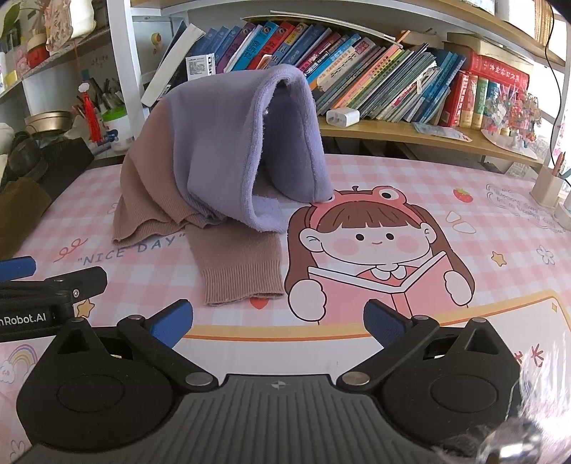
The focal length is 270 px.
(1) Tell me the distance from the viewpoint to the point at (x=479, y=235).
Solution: 10.8 in or so.
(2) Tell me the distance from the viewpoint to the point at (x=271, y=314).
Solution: 8.6 in or so.
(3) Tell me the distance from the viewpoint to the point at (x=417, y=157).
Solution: 21.4 in or so.
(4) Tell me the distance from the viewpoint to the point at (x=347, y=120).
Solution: 16.6 in or so.
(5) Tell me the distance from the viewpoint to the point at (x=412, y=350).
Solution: 2.5 in or so.
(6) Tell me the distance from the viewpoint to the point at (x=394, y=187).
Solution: 14.0 in or so.
